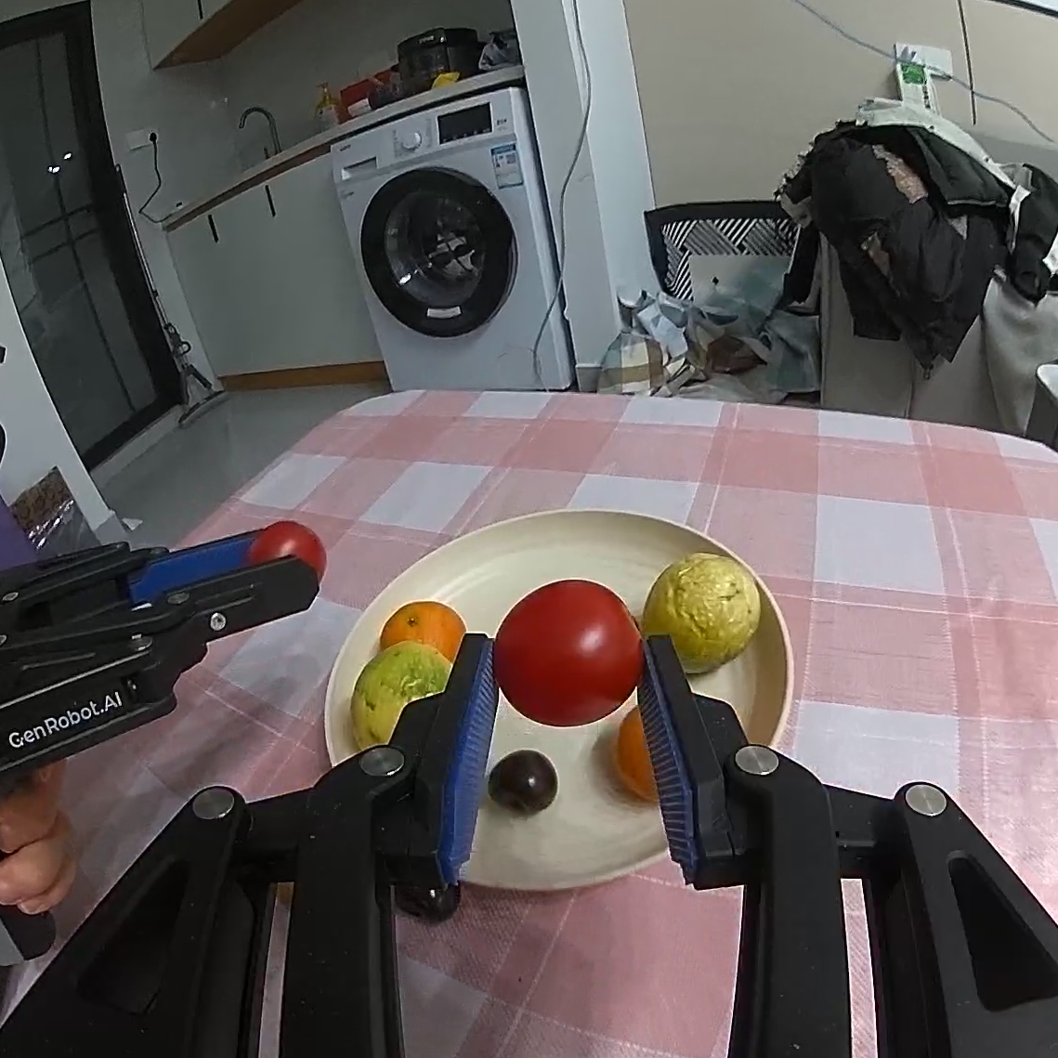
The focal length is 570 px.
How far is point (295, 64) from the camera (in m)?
1.600
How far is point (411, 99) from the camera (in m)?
1.147
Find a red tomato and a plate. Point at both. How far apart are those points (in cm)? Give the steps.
Red tomato: pixel (567, 650), depth ~ 10.9 cm
Plate: pixel (597, 834), depth ~ 18.4 cm
Difference across the image ~ 8.9 cm
Depth difference = 18.4 - 10.9 = 7.5 cm
Total distance = sqrt(difference across the image**2 + depth difference**2) = sqrt(8.9**2 + 7.5**2) = 11.6 cm
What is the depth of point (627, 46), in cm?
125.2
